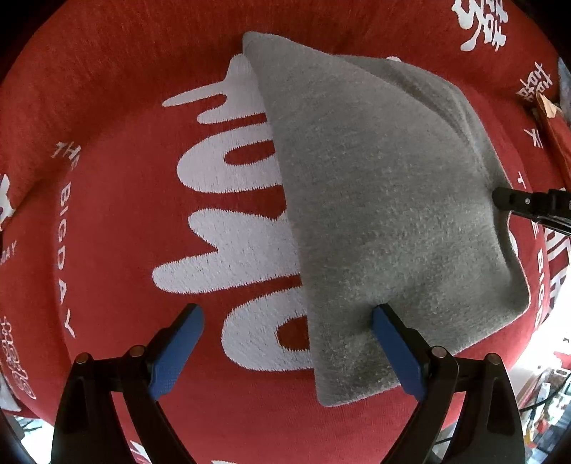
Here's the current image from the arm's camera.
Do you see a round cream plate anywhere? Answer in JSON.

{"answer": false}

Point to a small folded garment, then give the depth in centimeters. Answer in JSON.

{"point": [385, 221], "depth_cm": 11.6}

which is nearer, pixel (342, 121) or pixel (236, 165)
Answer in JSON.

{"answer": "pixel (342, 121)"}

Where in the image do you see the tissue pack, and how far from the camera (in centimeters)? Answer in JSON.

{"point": null, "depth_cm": null}

